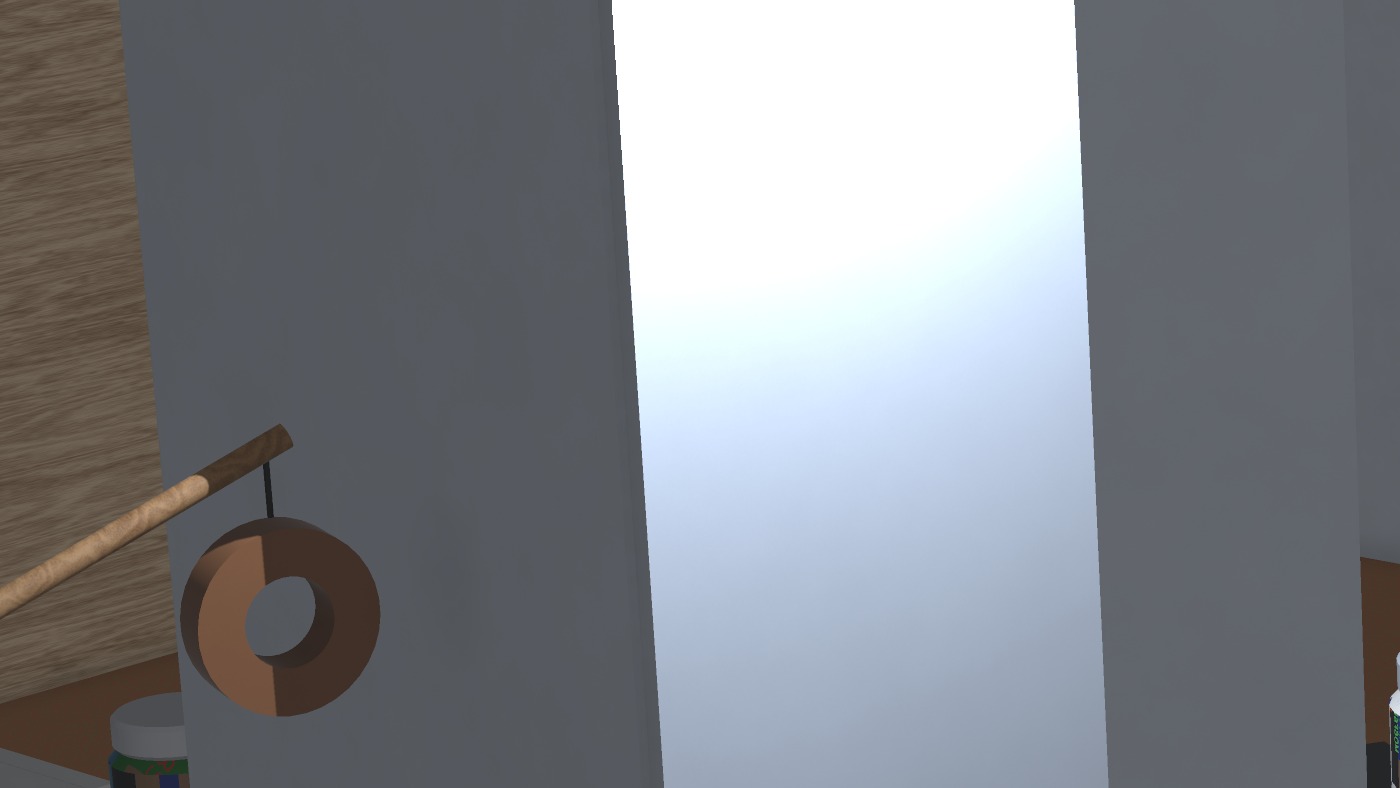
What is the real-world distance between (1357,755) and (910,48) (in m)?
0.592

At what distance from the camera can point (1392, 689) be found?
4.805 metres

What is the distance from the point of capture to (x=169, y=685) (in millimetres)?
5108

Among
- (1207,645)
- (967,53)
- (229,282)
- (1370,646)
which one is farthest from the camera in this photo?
(1370,646)

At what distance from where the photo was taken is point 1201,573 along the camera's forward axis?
1.941m

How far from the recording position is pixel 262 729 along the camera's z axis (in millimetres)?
1726

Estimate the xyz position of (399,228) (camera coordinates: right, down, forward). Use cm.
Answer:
(-10.3, -5.7, 156.6)

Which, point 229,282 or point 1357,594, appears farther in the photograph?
point 1357,594

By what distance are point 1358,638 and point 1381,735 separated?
2730 mm

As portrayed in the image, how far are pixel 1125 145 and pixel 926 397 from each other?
40.0cm

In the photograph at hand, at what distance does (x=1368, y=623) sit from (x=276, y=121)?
11.664 ft

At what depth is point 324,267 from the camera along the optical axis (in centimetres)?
161.8

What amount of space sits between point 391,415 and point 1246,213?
47.1 centimetres

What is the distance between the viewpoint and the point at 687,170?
1455mm

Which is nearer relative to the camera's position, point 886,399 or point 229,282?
point 886,399

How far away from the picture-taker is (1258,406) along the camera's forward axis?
1931 mm

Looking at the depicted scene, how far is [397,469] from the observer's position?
159.7cm

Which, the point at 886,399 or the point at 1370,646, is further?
the point at 1370,646

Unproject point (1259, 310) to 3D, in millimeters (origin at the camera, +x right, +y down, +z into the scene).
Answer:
(236, -35, 1923)

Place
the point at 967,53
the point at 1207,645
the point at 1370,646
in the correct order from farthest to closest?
the point at 1370,646 → the point at 1207,645 → the point at 967,53

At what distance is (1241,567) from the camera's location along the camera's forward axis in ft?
6.380

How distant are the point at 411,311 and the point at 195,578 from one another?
0.391 feet

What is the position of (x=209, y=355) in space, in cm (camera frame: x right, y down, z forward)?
(-18.4, -1.4, 170.9)
